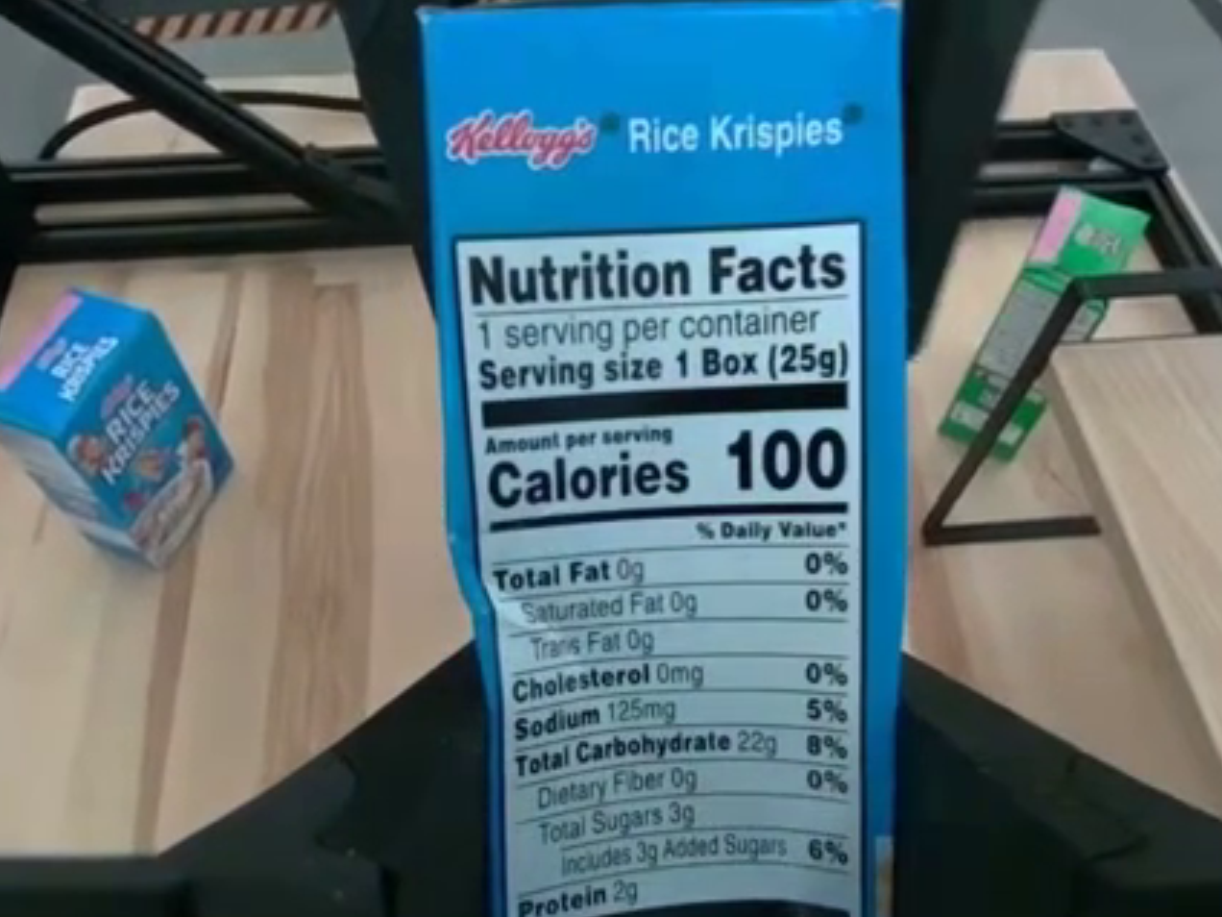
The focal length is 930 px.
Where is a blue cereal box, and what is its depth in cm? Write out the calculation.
Position in the image: (90, 408)
Edge pixels: (46, 494), (181, 367)
Size in the image = sqrt((181 - 46)^2 + (494 - 367)^2) = 185 px
Actual size ≈ 8.3 cm
Distance from the camera = focal length * actual size / size in the image = 930 * 8.3 / 185 = 41.7 cm
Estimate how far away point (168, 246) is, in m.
0.594
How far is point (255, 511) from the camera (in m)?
0.498
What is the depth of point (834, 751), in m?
0.093
